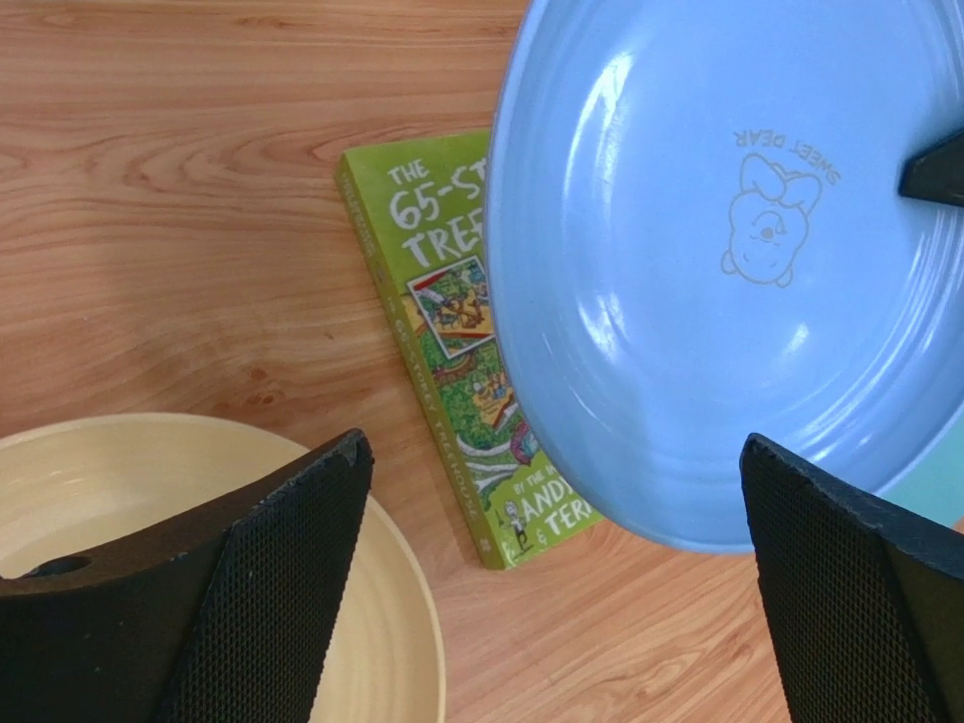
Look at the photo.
Q1. Were the blue plate at pixel (x=736, y=297) exchanged with an item placed at the very middle of the picture, in which direction, right or left, would the item be carried?
A1. right

Q2. If the gripper closed right now aiming at the green book, on which side of the green book, from the camera's view, would the gripper close, right or left?
A2. right

Q3. Swiping the green book toward the gripper: right or left, from the camera's view?
A3. right

